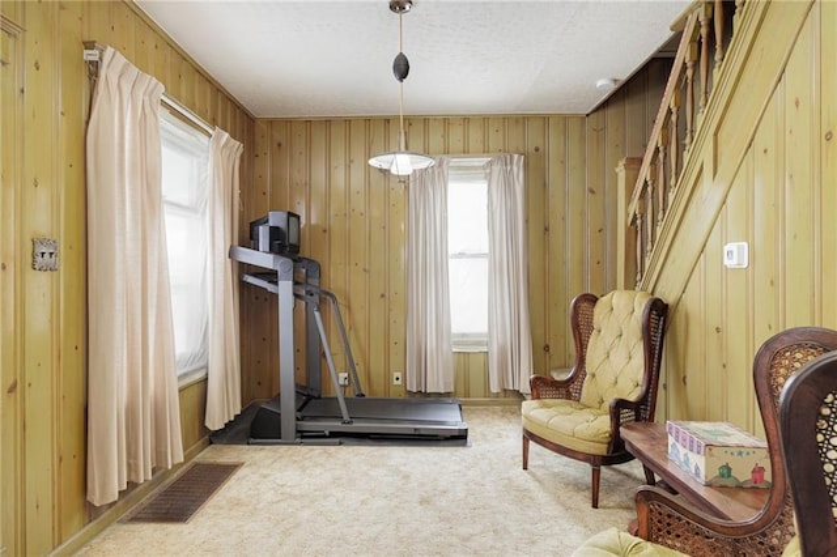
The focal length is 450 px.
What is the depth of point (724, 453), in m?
1.544
